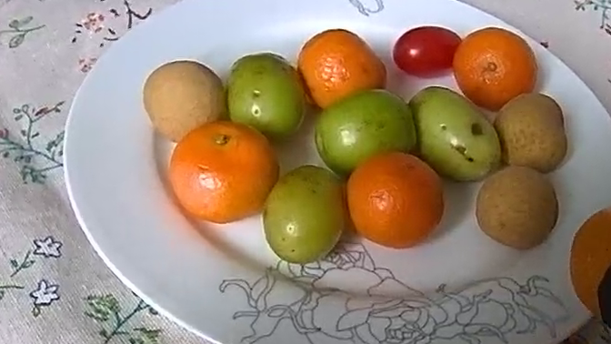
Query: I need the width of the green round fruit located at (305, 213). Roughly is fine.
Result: 24mm
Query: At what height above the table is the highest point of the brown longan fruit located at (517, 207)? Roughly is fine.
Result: Its top is 24mm up.
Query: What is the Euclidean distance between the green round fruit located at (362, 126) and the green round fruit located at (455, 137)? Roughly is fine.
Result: Straight line: 32mm.
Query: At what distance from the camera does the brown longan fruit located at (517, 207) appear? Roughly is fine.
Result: Approximately 197mm.
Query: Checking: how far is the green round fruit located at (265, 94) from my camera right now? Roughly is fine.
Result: Its depth is about 220mm.
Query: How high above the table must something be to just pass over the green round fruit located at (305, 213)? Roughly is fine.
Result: It reaches 23mm.
